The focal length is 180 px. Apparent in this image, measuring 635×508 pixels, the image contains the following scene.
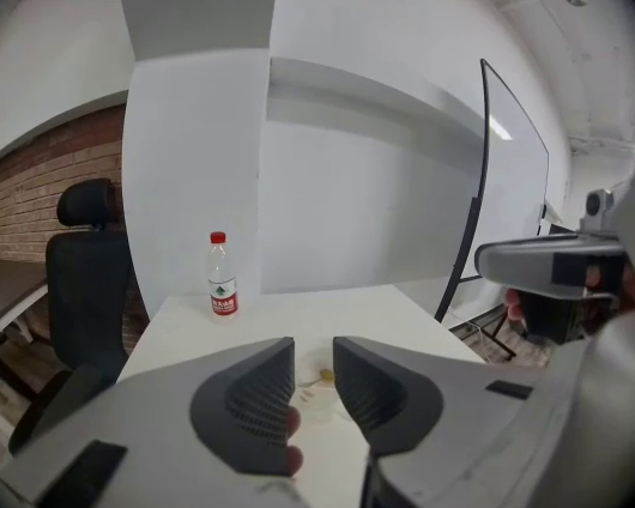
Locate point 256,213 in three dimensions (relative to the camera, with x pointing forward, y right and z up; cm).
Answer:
(45.6, -16.0, 10.8)

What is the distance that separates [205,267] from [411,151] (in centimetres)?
94.3

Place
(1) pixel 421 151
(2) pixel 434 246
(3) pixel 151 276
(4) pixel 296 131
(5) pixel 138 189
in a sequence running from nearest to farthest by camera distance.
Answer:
(5) pixel 138 189 < (3) pixel 151 276 < (4) pixel 296 131 < (1) pixel 421 151 < (2) pixel 434 246

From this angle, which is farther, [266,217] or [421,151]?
[421,151]

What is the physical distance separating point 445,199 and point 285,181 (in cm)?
84.4

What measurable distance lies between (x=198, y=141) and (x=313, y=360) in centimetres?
55.2

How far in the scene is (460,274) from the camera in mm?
590

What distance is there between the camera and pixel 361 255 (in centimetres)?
81.7

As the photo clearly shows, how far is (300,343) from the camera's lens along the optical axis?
14.81 inches

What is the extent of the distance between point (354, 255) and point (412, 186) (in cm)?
43.1

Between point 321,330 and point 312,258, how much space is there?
0.368m

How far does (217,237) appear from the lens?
33.6 cm

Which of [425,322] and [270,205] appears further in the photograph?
[270,205]

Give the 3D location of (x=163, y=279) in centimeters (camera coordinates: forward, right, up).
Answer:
(44.1, -47.1, -8.2)

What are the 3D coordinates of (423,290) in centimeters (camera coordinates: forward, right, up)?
(104.5, 66.0, -22.6)

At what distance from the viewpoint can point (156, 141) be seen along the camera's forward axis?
1.028 feet

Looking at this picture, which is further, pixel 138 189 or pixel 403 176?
pixel 403 176

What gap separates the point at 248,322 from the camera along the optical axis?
1.354 feet

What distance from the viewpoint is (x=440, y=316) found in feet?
2.113

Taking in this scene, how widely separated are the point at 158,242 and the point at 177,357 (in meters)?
0.327

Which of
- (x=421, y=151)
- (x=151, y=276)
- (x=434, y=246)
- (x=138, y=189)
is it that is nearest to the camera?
(x=138, y=189)

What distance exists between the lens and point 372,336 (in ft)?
1.365

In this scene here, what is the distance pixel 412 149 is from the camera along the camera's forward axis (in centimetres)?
71.4
